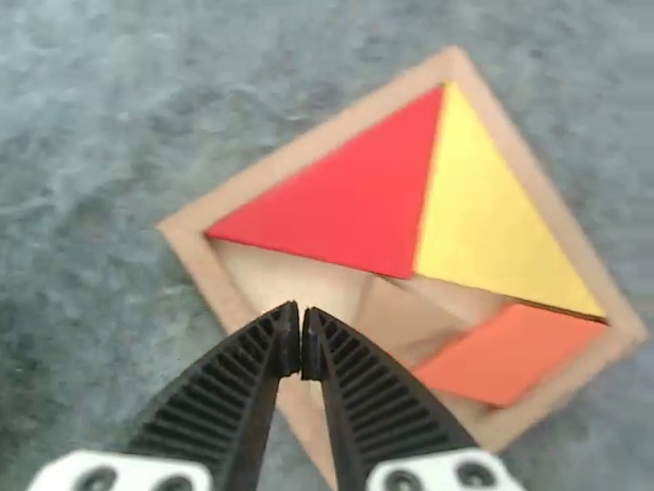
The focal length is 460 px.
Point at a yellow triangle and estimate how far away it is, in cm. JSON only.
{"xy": [486, 239], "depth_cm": 16.0}
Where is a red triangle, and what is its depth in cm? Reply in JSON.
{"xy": [348, 210], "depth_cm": 15.6}
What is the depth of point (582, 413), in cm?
17.0
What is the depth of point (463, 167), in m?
0.162
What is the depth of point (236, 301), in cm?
15.3
